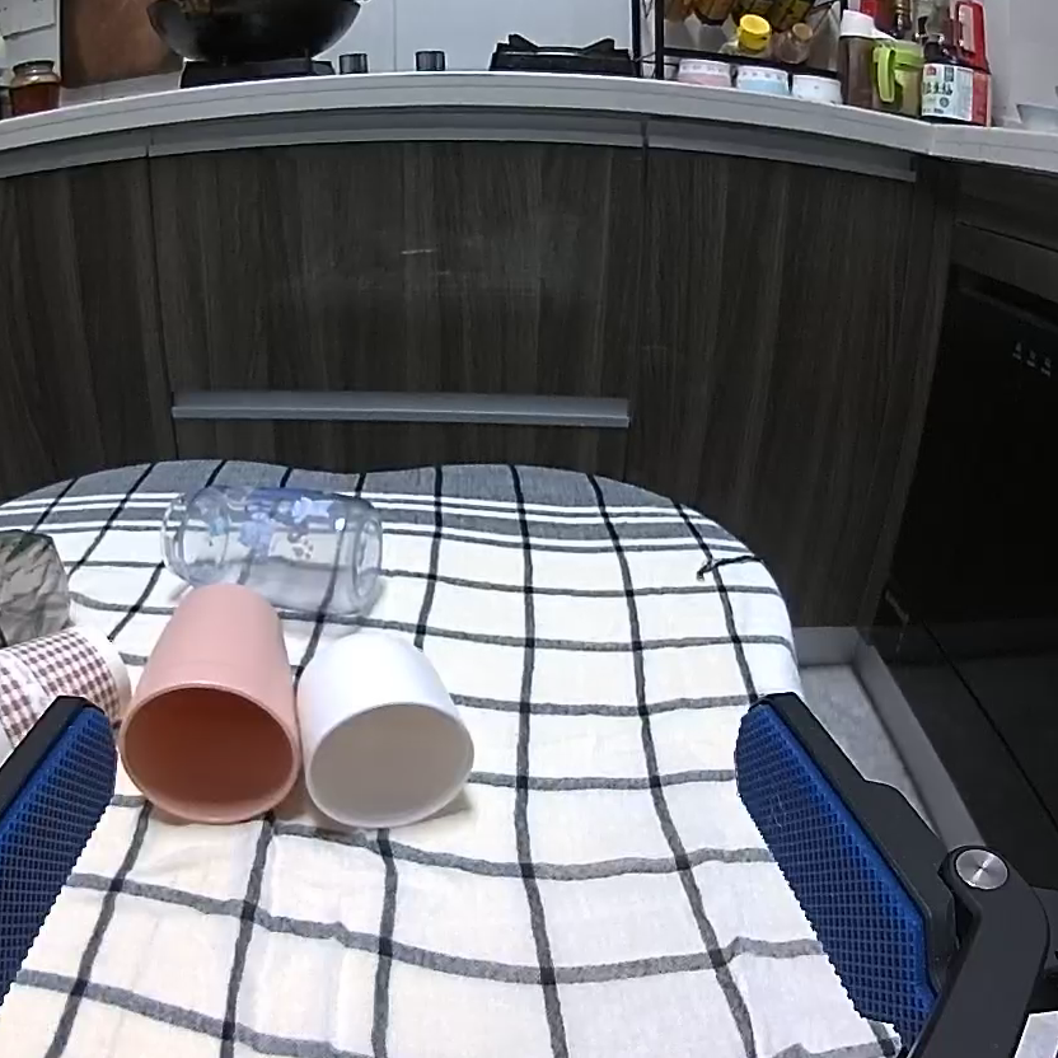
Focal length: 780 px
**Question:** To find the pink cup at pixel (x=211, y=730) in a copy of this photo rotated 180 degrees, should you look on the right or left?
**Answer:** right

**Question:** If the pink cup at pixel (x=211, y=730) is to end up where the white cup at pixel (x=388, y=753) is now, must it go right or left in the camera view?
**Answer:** right

